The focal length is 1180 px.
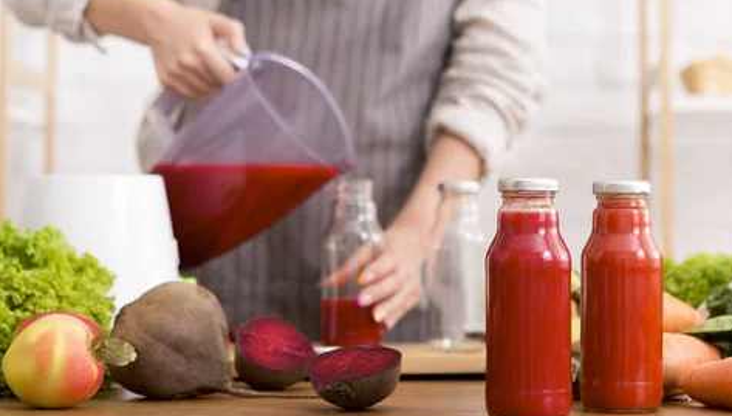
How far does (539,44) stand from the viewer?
196 centimetres

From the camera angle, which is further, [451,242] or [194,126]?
[451,242]

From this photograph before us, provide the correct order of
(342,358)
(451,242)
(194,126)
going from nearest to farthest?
1. (342,358)
2. (194,126)
3. (451,242)

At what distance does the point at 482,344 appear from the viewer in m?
1.44

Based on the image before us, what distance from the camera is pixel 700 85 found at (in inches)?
98.9

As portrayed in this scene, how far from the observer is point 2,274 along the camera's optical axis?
1.01m

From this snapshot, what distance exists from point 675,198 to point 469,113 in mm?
1201

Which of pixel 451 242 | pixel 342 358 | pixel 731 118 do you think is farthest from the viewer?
pixel 731 118

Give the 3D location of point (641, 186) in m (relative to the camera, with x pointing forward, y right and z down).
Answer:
(0.87, 0.20, -0.02)

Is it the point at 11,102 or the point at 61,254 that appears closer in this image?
the point at 61,254

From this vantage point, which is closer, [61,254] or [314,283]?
[61,254]

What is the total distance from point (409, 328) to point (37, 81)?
1.27 m

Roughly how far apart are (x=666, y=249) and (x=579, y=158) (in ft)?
1.33

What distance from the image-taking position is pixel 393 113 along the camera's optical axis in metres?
2.00

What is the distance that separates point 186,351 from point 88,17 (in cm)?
89

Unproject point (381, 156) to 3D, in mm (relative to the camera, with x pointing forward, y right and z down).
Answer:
(2007, 26, -87)

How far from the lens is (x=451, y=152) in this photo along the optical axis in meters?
1.84

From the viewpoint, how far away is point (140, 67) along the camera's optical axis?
2902 millimetres

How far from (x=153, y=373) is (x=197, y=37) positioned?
1.85ft

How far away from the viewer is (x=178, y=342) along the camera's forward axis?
93cm

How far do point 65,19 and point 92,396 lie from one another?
850 millimetres

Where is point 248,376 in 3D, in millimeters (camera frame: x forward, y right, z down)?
(1028, -103, 147)

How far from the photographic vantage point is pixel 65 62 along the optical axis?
2894 millimetres
